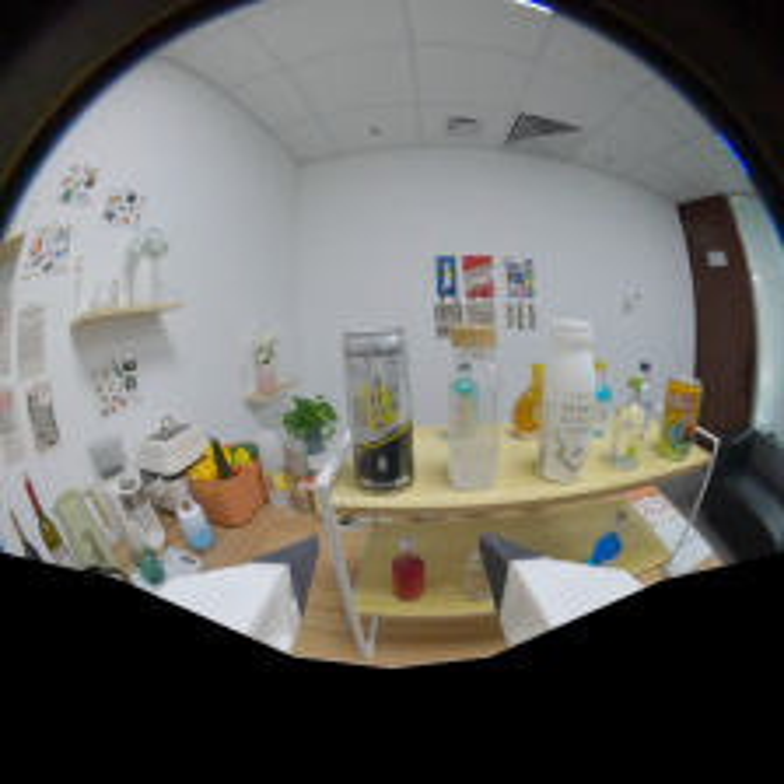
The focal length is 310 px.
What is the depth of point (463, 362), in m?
0.241
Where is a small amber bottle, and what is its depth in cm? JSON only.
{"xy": [526, 414], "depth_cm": 35.5}
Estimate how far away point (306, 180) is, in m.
1.813
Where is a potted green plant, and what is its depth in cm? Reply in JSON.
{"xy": [313, 421], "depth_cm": 145.1}
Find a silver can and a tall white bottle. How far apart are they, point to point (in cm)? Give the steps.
Silver can: pixel (372, 362), depth ≈ 23.1 cm
Tall white bottle: pixel (568, 383), depth ≈ 22.8 cm
Gap across the image ≈ 16.4 cm
Depth gap = 23.1 - 22.8 = 0.3 cm
Straight-line distance = √(gap across the image² + depth gap²) = √(16.4² + 0.3²) = 16.4 cm
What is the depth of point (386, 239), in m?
1.883
